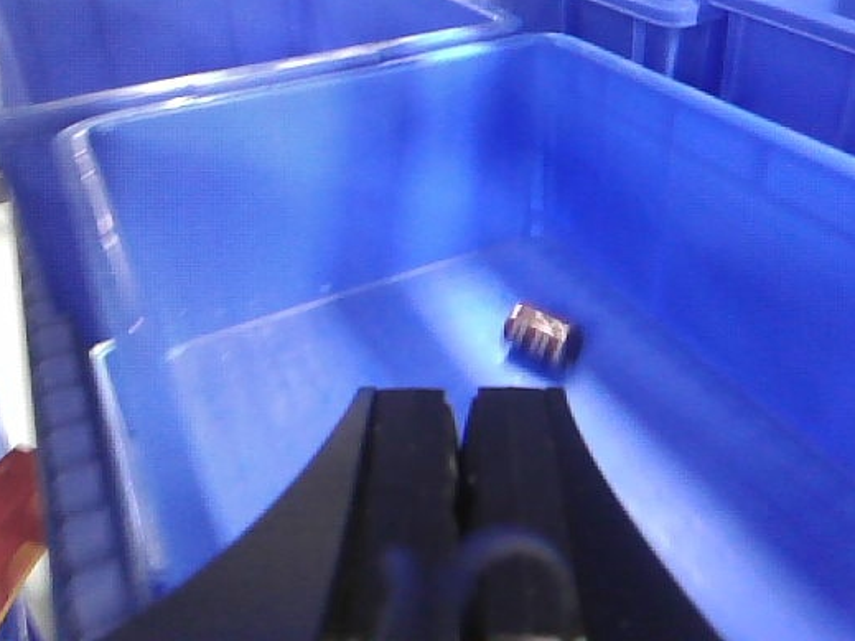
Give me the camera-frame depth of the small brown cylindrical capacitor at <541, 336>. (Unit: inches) ~19.7 inches
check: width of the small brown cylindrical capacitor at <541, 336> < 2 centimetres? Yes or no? no
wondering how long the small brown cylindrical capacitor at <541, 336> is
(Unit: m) ~0.048 metres
